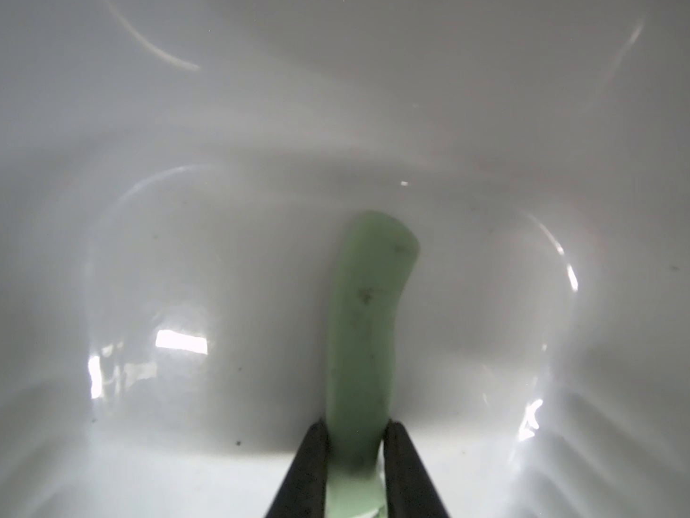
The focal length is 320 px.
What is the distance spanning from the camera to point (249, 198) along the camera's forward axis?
72 mm

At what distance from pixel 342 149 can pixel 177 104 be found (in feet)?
0.110

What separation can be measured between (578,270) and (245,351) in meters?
0.097

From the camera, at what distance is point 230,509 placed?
3.88 inches

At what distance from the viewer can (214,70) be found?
0.208 feet

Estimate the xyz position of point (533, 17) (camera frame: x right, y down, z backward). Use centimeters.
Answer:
(4.2, -5.0, -6.8)

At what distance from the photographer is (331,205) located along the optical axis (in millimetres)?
76

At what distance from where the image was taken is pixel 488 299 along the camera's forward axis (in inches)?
3.56

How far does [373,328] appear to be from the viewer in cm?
8.4

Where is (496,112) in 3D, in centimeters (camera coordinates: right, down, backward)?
(3.6, -3.2, -7.3)

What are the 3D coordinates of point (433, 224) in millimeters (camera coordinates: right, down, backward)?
(23, -8, -81)

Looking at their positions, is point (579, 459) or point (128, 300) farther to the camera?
point (579, 459)

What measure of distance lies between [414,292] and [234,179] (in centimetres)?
5.2

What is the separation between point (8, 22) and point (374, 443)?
11.5cm

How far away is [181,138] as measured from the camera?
0.216 feet

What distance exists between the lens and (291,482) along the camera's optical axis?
71mm

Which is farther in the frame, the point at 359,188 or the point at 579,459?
the point at 579,459

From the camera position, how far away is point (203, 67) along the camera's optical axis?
6.3 centimetres

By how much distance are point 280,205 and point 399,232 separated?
0.029 metres
